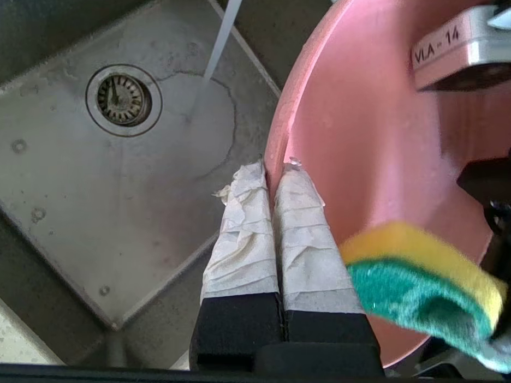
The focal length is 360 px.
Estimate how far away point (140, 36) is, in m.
0.593
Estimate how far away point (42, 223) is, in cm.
51.5
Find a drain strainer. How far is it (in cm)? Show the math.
Location: (123, 93)
Edge pixels: (86, 100), (161, 100)
Apparent span = 161 - 86 = 75 px
Real span ≈ 11.7 cm
Distance = focal length * real span / apparent span = 360 * 11.7 / 75 = 56.2 cm
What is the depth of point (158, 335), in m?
0.440
